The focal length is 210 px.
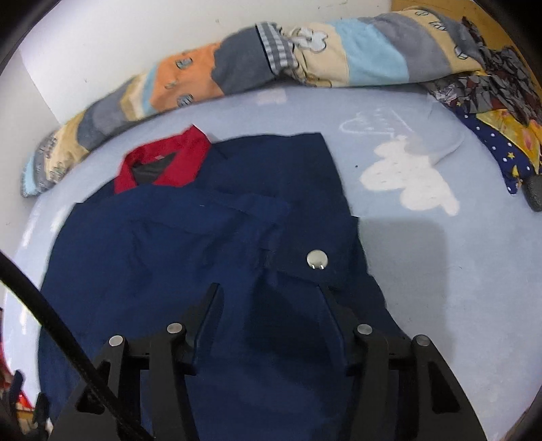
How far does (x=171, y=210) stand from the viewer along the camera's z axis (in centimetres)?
18.2

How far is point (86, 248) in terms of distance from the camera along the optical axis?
0.208 m

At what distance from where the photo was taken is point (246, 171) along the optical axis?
0.230m

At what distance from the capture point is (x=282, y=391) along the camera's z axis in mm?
122

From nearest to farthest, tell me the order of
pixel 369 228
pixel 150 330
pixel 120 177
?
1. pixel 150 330
2. pixel 369 228
3. pixel 120 177

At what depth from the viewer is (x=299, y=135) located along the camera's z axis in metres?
0.246

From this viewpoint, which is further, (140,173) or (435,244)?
(140,173)

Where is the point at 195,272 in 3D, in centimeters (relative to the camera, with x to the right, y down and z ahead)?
(-6.0, 3.3, 16.9)

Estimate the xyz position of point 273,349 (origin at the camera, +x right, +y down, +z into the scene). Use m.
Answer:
(0.005, 0.083, 0.134)

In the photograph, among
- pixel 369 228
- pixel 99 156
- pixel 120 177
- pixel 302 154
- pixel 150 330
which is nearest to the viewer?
pixel 150 330

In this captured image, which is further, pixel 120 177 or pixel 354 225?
pixel 120 177

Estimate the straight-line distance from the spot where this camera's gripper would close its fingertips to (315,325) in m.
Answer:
0.045

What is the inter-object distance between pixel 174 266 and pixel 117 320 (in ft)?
0.303

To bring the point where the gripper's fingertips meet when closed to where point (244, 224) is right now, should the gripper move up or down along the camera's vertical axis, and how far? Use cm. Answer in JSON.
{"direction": "up", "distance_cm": 4.5}

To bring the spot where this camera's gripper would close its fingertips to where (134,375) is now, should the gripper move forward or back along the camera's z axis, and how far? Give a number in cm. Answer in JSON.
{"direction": "back", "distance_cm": 7.3}

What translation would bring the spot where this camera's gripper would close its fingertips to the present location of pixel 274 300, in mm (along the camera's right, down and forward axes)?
(5, 12, 20)

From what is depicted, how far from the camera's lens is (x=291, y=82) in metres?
0.381

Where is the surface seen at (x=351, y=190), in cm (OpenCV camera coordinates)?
(9.1, -4.7, 20.7)

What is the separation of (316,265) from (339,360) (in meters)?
0.087

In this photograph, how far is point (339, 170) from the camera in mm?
224

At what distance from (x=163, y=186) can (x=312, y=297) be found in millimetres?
184

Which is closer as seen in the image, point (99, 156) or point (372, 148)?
point (372, 148)

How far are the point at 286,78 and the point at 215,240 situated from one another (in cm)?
40.6

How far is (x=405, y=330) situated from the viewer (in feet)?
0.429

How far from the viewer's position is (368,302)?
0.132m

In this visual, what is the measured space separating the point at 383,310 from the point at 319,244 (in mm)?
71

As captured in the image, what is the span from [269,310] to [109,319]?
171 millimetres
